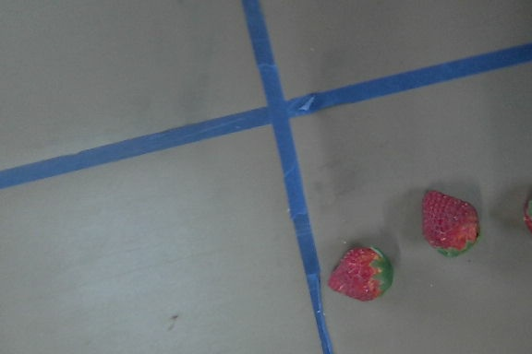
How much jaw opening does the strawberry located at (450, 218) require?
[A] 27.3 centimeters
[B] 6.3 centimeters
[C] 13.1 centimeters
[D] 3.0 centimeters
[D] 3.0 centimeters

